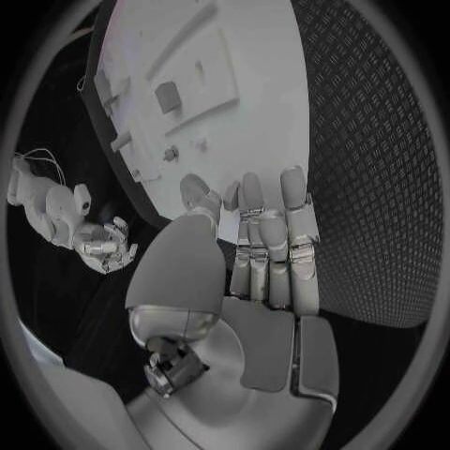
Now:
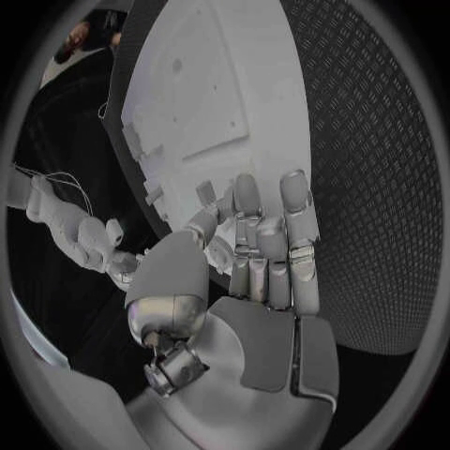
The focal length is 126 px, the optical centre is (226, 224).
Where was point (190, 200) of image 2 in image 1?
[157, 130]
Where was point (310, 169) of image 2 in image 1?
[296, 28]
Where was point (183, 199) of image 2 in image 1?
[150, 135]
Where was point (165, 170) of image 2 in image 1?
[133, 107]
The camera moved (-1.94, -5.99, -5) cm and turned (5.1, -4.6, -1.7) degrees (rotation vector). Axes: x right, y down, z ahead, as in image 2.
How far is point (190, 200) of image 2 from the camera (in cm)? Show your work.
Same point in image 1: (157, 130)
Lens distortion: too large to triangulate
Estimated depth ~ 20.4 cm
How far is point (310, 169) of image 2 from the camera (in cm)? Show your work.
Same point in image 1: (296, 28)
Lens distortion: too large to triangulate
Estimated depth ~ 8.7 cm
